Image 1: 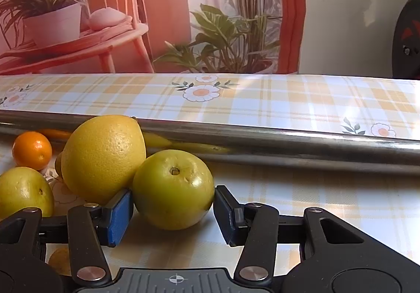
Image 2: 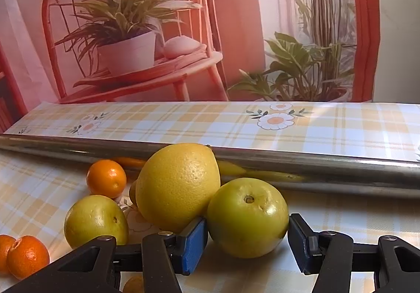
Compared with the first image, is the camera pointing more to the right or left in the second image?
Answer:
Left
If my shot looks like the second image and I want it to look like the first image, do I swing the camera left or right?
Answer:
Right
